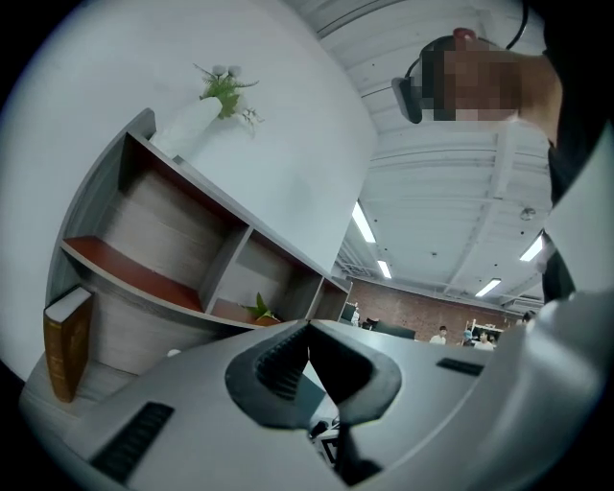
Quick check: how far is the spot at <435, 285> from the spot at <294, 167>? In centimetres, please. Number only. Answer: 521.4
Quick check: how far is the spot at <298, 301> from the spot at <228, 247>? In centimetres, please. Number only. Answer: 31.0
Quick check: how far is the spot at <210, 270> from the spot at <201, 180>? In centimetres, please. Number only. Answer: 22.6
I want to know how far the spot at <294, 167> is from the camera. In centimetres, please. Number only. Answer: 51.7
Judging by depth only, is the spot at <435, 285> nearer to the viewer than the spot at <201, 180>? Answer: No
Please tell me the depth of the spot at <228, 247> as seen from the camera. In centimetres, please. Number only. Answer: 31.0
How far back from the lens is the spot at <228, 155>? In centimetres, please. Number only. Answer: 34.8
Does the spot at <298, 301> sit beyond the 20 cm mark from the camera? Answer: Yes
